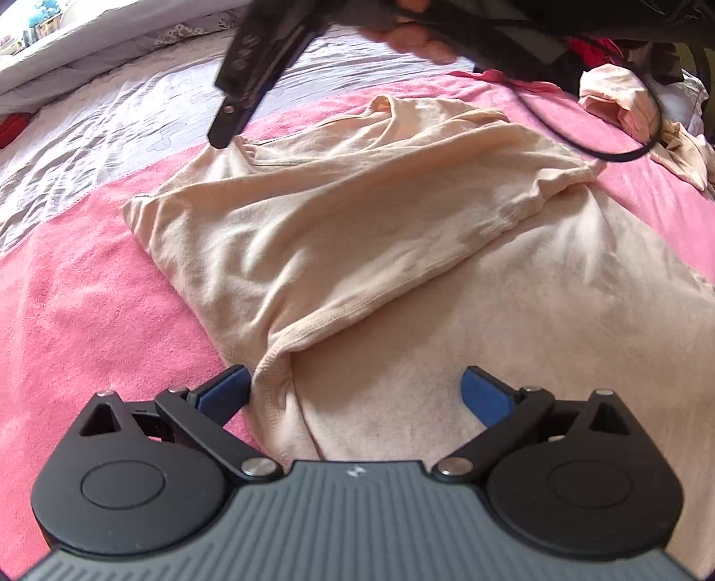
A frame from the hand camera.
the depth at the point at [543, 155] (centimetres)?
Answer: That's 25.4 cm.
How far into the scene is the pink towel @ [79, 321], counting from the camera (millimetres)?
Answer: It's 155 mm away.
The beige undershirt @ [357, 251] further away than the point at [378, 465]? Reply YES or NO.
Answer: YES
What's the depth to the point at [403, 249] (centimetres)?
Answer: I'd say 18.6 cm.
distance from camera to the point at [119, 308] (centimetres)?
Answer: 16.3 cm from the camera.
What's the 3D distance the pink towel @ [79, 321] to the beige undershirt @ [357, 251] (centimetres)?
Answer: Approximately 18.2 cm.
